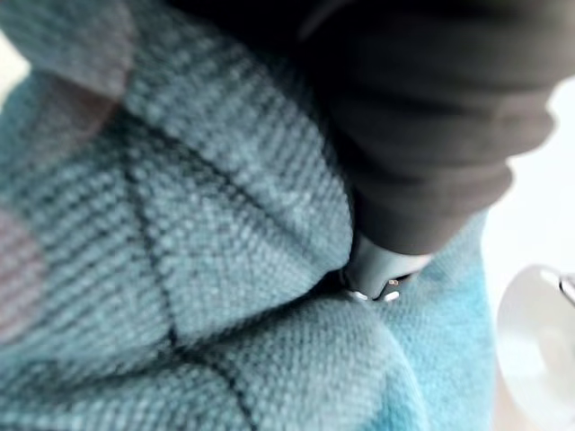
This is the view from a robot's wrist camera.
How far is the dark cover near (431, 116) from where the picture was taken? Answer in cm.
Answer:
5.5 cm
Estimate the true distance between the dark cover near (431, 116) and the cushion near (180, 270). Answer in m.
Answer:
0.060 m
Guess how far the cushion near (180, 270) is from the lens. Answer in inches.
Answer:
2.2 in
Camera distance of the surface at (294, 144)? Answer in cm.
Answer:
6.4 cm
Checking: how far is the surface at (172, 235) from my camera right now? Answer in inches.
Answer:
2.1 in
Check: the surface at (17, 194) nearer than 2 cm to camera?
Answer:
Nope
